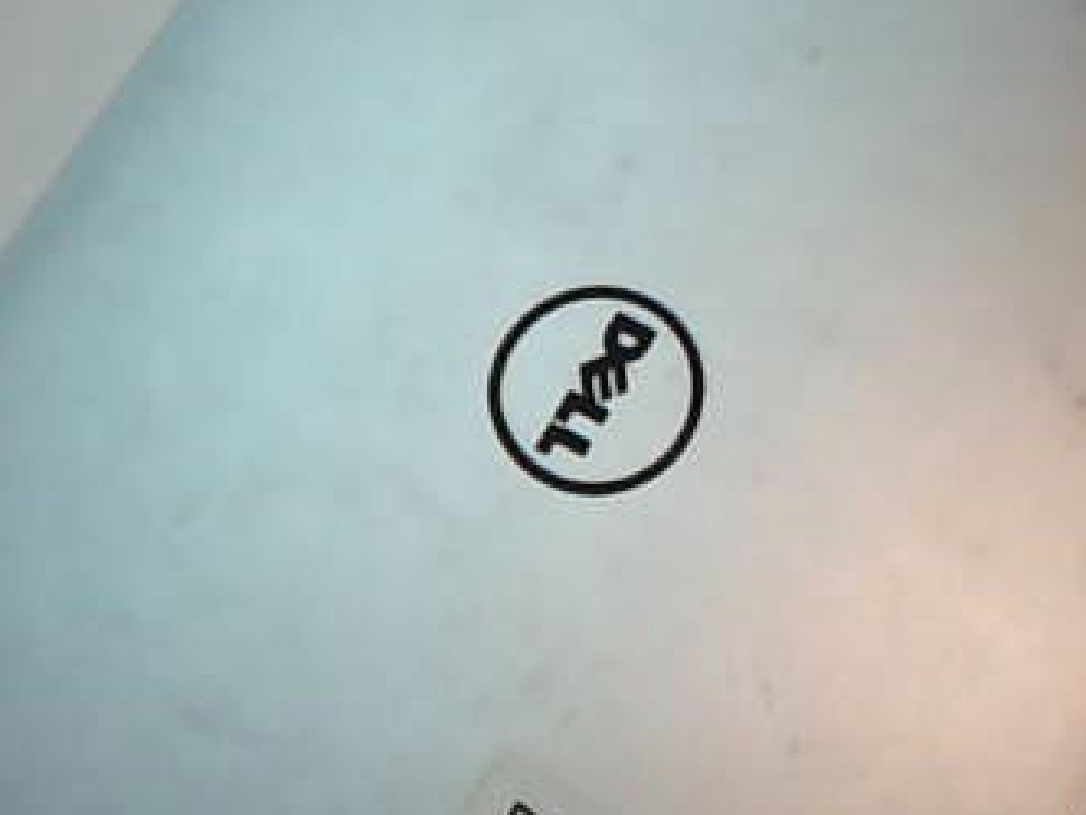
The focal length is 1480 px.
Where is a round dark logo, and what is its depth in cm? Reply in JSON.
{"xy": [593, 378], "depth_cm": 27.5}
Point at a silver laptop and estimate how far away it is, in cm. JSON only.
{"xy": [593, 443], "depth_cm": 27.2}
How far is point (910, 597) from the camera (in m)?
0.264
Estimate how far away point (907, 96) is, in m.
0.286
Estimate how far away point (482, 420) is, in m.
0.274
